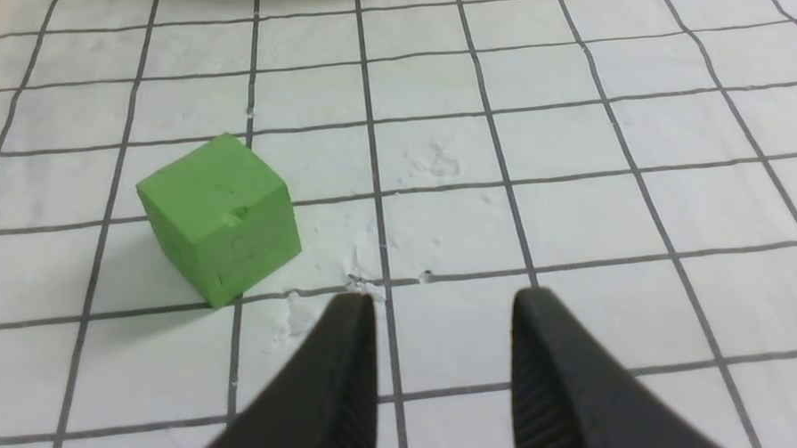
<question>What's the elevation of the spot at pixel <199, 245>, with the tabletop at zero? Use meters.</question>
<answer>Approx. 0.031m</answer>
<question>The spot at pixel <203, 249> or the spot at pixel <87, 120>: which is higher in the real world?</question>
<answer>The spot at pixel <203, 249></answer>
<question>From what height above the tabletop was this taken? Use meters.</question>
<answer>Approx. 0.211m</answer>
